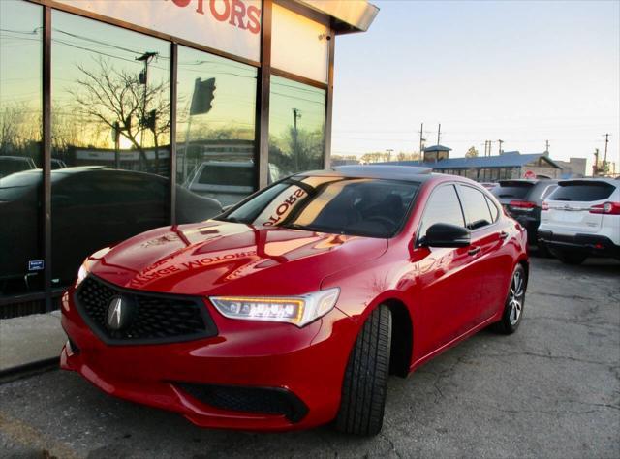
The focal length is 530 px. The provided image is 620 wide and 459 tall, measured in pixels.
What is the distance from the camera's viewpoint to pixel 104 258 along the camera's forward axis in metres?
3.08

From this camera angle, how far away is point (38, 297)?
4.95 meters

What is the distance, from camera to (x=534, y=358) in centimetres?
452

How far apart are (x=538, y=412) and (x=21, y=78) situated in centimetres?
505

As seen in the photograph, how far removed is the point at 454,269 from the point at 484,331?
72.8 inches

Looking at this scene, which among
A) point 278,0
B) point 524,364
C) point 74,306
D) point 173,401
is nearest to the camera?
point 173,401

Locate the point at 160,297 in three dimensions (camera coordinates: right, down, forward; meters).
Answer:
(-0.71, 0.32, 2.50)

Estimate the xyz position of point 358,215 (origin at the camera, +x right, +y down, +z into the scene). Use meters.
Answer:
(0.34, -0.10, 3.68)

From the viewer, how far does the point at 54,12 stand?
4969mm

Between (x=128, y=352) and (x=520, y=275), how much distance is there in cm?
413

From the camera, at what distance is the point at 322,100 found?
8984 mm

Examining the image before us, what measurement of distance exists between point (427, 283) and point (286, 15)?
5.86m

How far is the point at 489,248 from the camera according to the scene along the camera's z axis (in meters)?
4.39

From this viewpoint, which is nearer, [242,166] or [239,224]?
[239,224]

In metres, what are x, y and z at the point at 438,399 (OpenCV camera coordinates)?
(0.86, 1.14, 3.56)

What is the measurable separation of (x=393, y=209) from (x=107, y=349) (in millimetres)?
2052

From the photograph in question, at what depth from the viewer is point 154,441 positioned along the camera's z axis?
9.14 ft

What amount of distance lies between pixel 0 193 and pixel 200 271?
10.2 feet

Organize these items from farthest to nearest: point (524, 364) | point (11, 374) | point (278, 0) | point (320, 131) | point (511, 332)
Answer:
1. point (320, 131)
2. point (278, 0)
3. point (511, 332)
4. point (524, 364)
5. point (11, 374)

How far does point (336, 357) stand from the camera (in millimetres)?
2588

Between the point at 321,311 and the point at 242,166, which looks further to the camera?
the point at 242,166

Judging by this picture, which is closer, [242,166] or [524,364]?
[524,364]

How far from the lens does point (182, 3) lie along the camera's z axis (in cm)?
623
